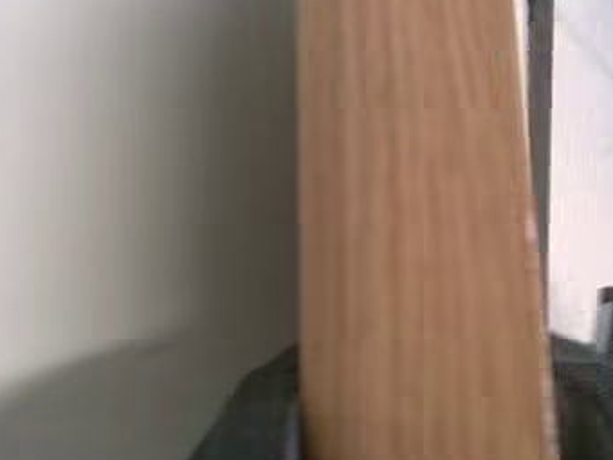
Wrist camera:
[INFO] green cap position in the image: not in this picture
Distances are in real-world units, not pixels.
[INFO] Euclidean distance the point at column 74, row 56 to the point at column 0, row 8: 1.1 cm
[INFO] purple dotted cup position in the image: no purple dotted cup in view
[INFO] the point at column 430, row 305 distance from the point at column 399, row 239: 0.8 cm
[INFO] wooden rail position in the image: column 419, row 329
